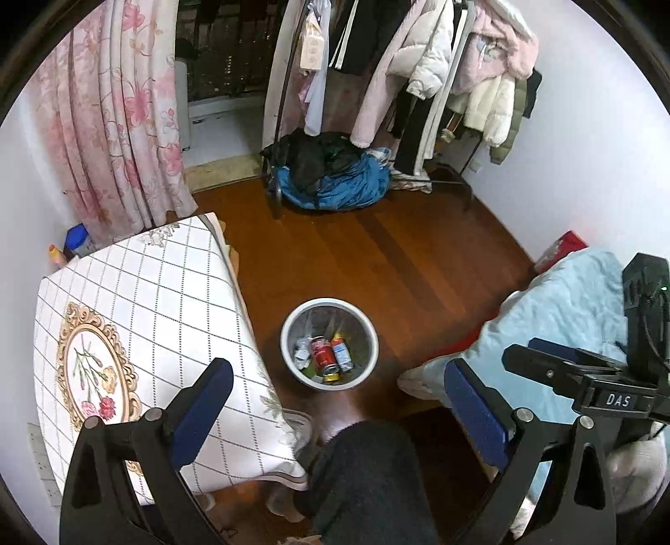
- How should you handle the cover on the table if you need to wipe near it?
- Hold it flat and move gently so it doesn't bunch up or slide off.
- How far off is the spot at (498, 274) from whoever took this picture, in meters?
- 1.351 m.
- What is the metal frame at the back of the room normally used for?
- Hanging clothes
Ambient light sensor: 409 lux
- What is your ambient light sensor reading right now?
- 409 lux
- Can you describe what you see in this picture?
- Seen from above, a room with a dark wooden floor has a bin holding cans, a table with a patterned cover, hanging clothes, a pink floral curtain and a light blue cover on the right, with dark gripper jaws in the foreground.
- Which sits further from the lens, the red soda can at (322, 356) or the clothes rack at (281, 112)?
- The clothes rack.
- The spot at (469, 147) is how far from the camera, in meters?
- 1.522 m.
